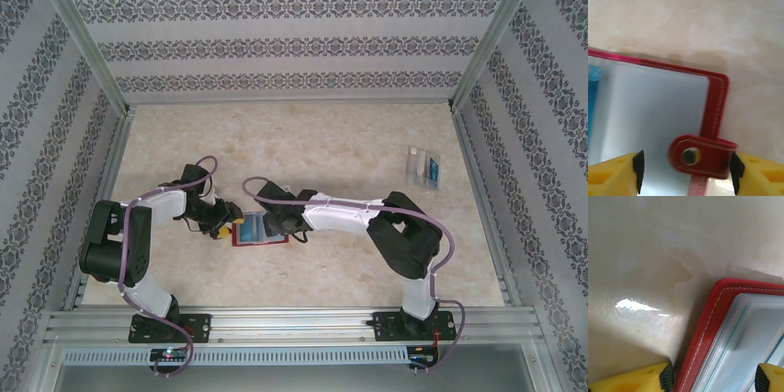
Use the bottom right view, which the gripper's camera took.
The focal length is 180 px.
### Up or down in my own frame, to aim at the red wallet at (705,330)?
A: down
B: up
B

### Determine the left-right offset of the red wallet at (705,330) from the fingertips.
Left by 3 mm

